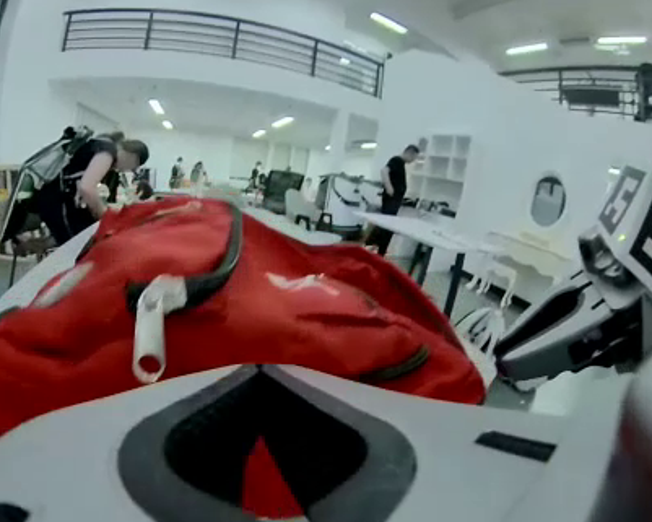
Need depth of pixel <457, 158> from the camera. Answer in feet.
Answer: 10.7
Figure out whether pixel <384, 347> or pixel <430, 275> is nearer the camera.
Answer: pixel <384, 347>
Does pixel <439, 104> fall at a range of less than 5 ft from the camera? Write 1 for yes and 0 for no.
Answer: 0
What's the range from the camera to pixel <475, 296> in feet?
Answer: 9.3
